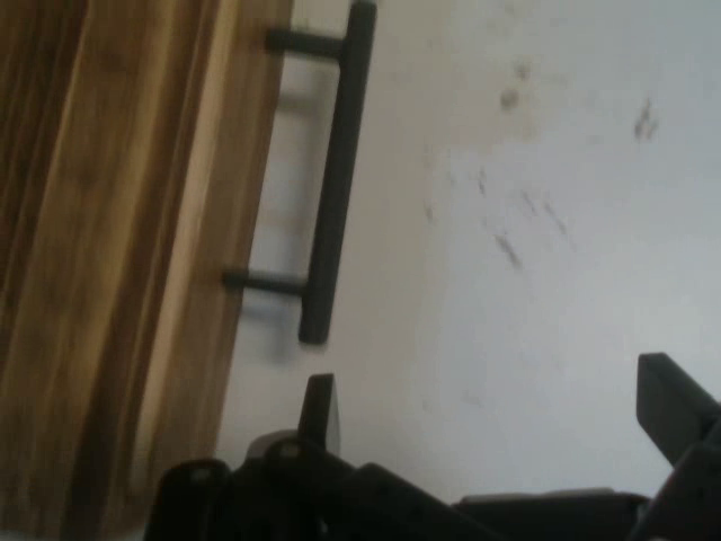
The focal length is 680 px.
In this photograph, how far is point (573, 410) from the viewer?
383 millimetres

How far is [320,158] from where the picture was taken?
415 mm

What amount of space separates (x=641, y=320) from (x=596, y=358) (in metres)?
0.034

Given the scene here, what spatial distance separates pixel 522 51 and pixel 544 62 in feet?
0.051

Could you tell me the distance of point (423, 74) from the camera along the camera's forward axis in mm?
421

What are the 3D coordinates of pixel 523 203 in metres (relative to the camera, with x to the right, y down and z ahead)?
(0.096, -0.039, 0.404)

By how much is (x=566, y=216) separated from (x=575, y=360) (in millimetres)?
84

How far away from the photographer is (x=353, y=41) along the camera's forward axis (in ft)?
1.205

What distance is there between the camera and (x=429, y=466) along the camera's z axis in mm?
383

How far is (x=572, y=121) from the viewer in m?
0.413

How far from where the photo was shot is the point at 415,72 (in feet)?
1.384

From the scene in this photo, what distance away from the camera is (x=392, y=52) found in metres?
0.425

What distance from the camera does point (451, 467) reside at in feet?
1.255

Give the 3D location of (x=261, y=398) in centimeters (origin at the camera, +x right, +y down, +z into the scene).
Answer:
(-5.7, 7.4, 38.9)

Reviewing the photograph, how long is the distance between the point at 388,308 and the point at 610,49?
0.210 m

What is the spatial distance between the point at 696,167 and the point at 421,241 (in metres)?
0.167

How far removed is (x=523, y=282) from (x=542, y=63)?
137 millimetres

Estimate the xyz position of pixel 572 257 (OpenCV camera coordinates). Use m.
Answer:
(0.123, -0.007, 0.398)
